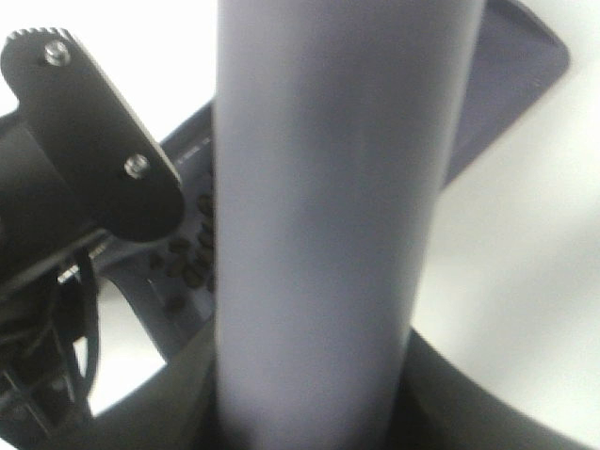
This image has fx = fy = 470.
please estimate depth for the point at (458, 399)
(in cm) 7.5cm
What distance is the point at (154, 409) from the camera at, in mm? 71mm
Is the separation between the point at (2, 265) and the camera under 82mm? No
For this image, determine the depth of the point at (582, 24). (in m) 0.205m
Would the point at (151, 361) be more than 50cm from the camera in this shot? No
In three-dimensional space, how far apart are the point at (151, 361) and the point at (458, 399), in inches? 8.7in
